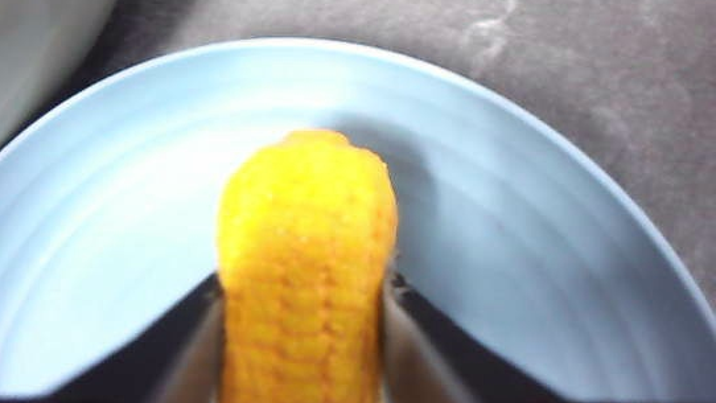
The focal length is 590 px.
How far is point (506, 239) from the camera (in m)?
0.14
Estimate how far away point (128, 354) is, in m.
0.09
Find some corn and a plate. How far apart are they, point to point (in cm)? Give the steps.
Corn: pixel (307, 226), depth ≈ 11.6 cm
Plate: pixel (79, 233), depth ≈ 16.6 cm
Gap across the image ≈ 6.3 cm
Depth gap = 16.6 - 11.6 = 5.0 cm
Straight-line distance = sqrt(gap across the image^2 + depth gap^2) = sqrt(6.3^2 + 5.0^2) = 8.0 cm
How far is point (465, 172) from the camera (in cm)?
14.4
